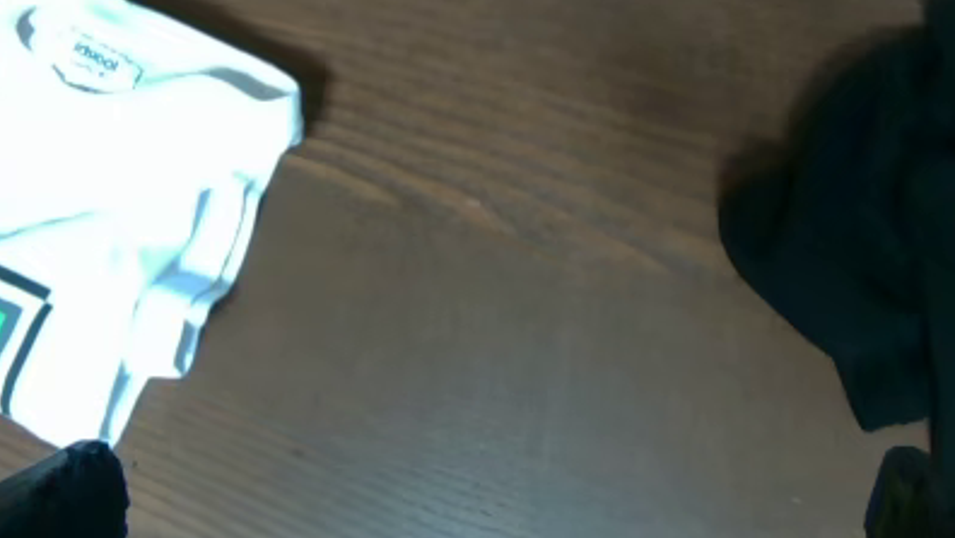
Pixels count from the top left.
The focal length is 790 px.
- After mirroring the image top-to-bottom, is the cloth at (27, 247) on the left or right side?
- left
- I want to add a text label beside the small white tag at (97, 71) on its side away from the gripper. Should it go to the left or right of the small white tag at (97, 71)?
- left
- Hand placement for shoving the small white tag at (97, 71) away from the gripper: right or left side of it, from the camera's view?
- right
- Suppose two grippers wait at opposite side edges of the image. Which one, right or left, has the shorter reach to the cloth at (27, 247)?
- left
